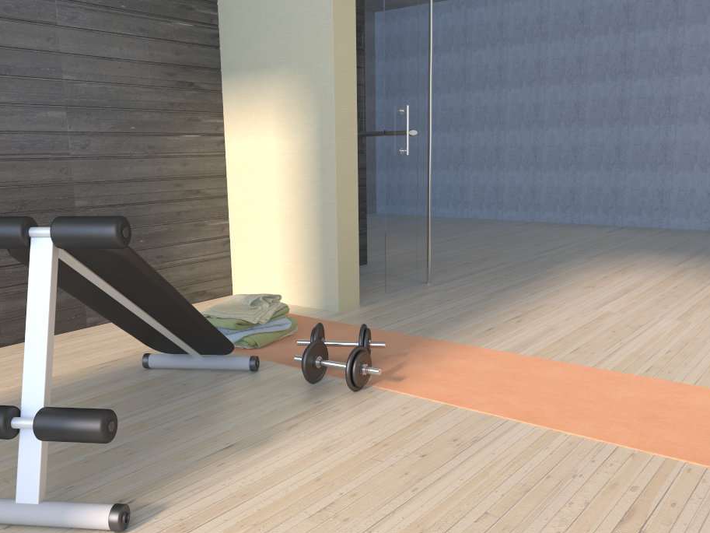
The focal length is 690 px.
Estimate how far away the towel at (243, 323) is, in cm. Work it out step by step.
Endpoints: (209, 321), (289, 311)
Real span ≈ 39.5 cm
Span in the image = √((289 - 209)² + (321 - 311)²) = 81 px
Depth = focal length · real span / span in the image = 690 · 39.5 / 81 = 336.5 cm
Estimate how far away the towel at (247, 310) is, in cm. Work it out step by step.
Endpoints: (206, 309), (280, 309)
Real span ≈ 36.3 cm
Span in the image = 280 - 206 = 74 px
Depth = focal length · real span / span in the image = 690 · 36.3 / 74 = 338.5 cm
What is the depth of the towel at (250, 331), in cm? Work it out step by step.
Endpoints: (220, 331), (292, 320)
Real span ≈ 36.1 cm
Span in the image = √((292 - 220)² + (331 - 320)²) = 73 px
Depth = focal length · real span / span in the image = 690 · 36.1 / 73 = 341.2 cm
